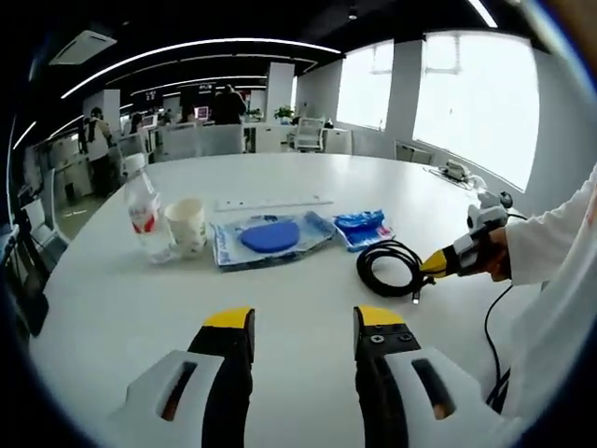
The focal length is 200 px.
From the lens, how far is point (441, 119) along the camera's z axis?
1.80 m

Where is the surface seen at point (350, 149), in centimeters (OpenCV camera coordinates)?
(89.1, -138.9, 355.5)

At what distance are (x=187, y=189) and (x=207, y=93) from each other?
9.811 ft

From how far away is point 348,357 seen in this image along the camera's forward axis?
178mm

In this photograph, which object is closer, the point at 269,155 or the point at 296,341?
the point at 296,341

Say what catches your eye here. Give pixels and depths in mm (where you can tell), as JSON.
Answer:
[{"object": "small blue packet", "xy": [361, 225], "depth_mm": 381}, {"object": "coiled black cable", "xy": [389, 266]}]

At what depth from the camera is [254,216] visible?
1.376 ft

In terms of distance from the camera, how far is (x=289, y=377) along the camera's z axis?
15.4 cm

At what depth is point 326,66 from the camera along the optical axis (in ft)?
13.17

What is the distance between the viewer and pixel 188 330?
179mm

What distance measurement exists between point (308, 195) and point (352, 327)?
38.1 centimetres

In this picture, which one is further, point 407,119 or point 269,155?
point 407,119

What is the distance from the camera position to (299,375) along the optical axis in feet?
0.51

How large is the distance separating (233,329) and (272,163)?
767 millimetres

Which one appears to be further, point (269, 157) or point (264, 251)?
point (269, 157)

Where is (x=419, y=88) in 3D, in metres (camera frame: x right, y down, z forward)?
(1.606, -1.862, 1.921)

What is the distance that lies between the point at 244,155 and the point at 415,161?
195.2 centimetres

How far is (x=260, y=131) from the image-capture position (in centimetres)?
280.7
